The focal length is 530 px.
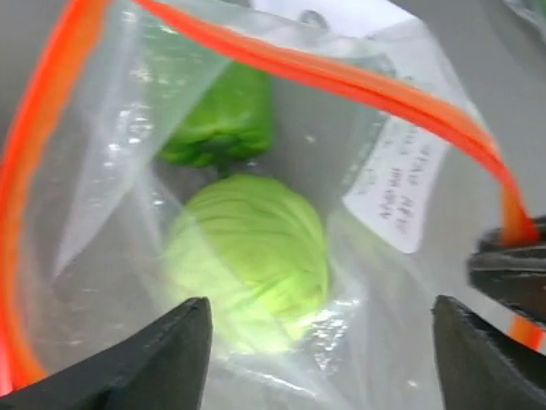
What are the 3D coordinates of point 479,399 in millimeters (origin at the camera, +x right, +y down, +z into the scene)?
(41, 39, 100)

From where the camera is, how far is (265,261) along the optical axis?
267 millimetres

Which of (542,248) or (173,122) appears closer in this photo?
(542,248)

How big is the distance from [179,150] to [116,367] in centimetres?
22.5

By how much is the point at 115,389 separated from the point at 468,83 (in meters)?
0.33

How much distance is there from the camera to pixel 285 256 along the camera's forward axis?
271 millimetres

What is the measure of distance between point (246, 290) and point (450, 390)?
0.15 m

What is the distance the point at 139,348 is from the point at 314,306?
18.8 cm

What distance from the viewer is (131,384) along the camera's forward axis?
0.299 feet

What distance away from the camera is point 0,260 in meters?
0.29

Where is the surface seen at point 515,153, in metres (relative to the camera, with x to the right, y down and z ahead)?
(0.167, -0.036, 0.353)

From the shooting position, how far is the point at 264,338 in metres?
0.28

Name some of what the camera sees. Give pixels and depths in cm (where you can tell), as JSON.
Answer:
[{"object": "pale green cabbage", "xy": [249, 263], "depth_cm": 26.6}, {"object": "bag", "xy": [107, 215]}, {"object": "orange strip", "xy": [323, 68]}]

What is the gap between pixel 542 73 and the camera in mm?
350

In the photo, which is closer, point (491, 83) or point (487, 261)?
point (487, 261)

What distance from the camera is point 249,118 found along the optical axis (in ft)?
0.98

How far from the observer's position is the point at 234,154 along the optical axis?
1.058 ft

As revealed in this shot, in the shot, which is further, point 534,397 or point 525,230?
point 525,230
